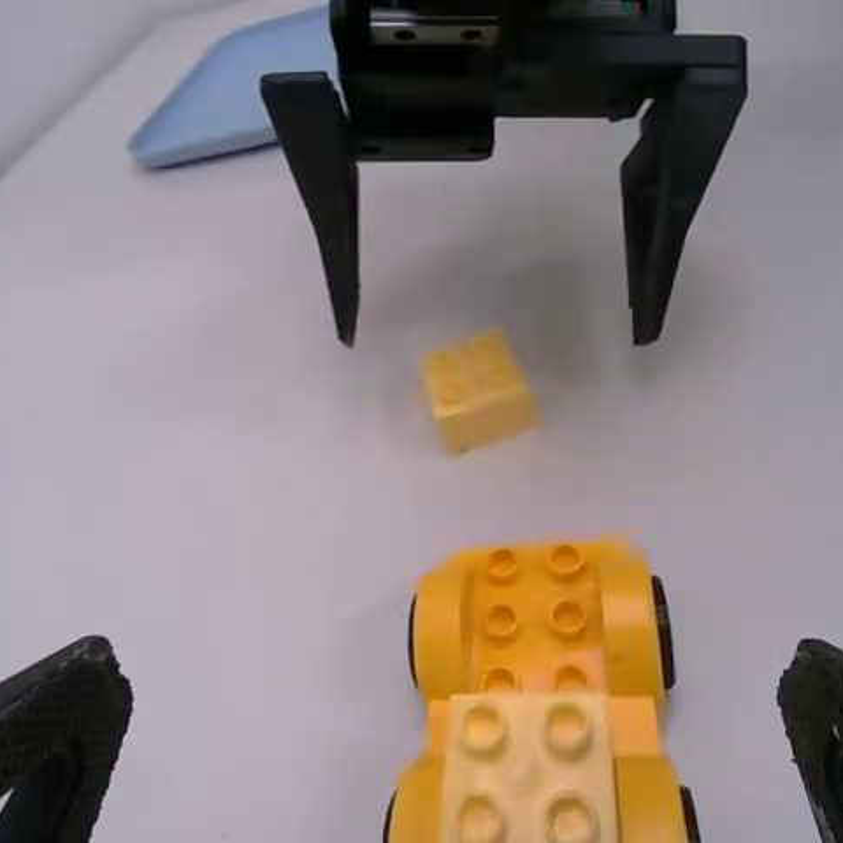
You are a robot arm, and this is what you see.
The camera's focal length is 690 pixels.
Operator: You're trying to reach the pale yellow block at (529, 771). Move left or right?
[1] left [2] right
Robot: 2
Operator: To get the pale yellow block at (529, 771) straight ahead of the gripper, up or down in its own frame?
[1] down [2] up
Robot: 1
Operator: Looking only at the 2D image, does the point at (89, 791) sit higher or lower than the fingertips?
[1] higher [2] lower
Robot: 2
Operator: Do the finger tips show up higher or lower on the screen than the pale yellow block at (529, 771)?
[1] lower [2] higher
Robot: 2
